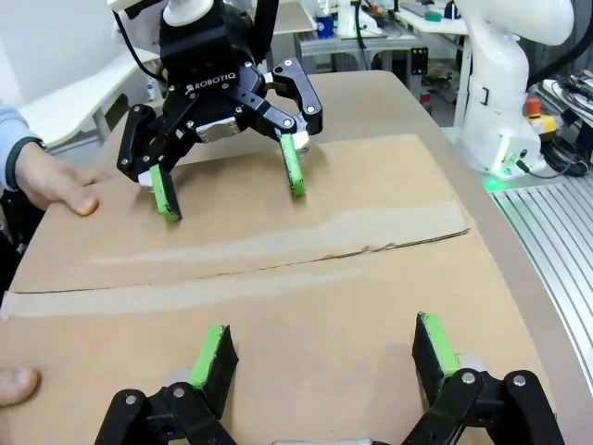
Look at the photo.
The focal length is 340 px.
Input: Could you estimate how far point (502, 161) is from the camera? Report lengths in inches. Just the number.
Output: 22
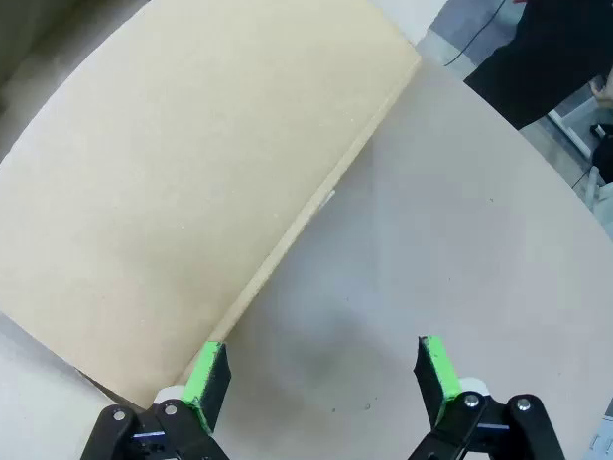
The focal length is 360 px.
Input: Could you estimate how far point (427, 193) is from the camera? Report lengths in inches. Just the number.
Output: 11
